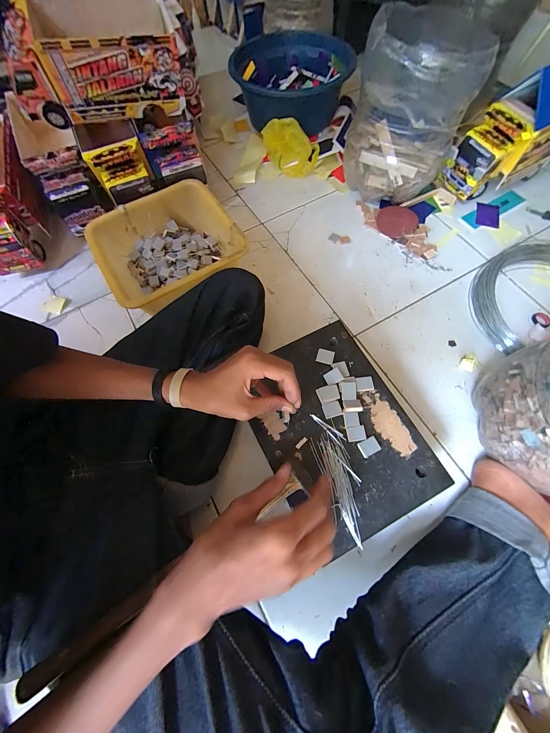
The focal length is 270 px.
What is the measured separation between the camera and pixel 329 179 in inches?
30.04

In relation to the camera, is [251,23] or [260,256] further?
[251,23]

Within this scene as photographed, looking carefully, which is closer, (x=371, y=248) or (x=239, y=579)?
(x=239, y=579)

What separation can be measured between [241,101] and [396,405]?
1093 mm

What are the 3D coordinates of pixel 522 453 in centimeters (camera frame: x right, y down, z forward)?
(35.5, 12.5, 39.2)

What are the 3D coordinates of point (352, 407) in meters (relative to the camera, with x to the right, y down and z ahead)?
(0.107, 0.057, 0.375)

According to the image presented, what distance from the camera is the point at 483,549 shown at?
357 millimetres

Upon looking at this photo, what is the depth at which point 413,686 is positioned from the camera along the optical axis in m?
0.266

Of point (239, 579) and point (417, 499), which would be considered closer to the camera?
point (239, 579)

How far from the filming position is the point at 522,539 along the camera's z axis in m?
0.359

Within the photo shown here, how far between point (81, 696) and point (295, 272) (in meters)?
0.683

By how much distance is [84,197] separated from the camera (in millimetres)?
637

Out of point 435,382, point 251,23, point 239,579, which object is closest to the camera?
point 239,579

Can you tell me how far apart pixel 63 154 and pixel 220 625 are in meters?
0.891

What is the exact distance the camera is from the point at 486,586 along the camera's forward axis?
1.114 ft

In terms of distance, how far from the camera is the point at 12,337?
28.5 centimetres

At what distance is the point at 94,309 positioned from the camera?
2.093 feet

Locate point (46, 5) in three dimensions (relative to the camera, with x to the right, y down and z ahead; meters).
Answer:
(-0.427, -0.676, 0.510)

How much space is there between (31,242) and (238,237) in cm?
51.3

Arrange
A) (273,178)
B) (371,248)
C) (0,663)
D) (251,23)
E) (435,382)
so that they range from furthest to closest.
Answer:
(251,23), (273,178), (371,248), (435,382), (0,663)

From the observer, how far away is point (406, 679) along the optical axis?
0.877 feet

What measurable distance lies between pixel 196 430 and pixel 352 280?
47.6cm

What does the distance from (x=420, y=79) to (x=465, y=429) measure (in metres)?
0.653
